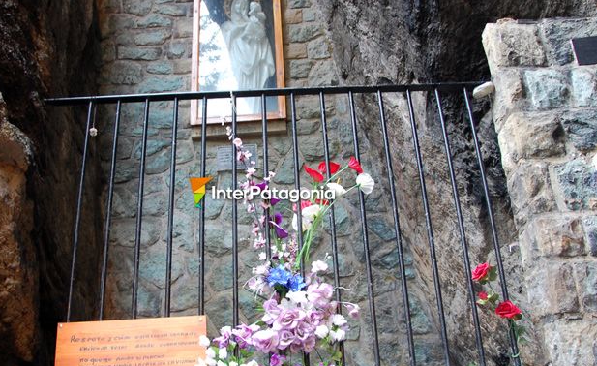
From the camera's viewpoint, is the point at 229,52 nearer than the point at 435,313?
No

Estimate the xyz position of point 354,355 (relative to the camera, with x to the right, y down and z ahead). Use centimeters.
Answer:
(30, 92, 334)

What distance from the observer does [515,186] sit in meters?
2.33

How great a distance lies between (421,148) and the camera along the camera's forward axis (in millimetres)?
3075

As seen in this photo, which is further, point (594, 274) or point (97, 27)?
point (97, 27)

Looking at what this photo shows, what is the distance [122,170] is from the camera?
378 cm

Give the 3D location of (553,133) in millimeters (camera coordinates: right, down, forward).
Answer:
(931, -181, 2343)

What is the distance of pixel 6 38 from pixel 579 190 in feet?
7.25

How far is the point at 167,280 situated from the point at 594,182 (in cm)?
156

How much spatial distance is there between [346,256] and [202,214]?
1466 mm

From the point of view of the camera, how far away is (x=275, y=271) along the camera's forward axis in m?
2.12

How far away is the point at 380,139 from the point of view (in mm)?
3607

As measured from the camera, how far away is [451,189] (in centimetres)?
289

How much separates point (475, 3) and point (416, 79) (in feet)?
1.42

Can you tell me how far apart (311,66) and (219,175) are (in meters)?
0.97

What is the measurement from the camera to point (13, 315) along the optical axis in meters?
2.04

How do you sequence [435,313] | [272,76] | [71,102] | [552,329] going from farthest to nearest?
[272,76]
[435,313]
[71,102]
[552,329]

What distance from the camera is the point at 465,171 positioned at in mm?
2803

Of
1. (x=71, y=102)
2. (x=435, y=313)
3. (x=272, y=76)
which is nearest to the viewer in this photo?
(x=71, y=102)

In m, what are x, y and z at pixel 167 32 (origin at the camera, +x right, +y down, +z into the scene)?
(-0.89, -1.02, 4.21)

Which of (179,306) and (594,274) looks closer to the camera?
(594,274)

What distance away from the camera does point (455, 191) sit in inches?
96.5

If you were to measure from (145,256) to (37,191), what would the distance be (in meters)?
1.27
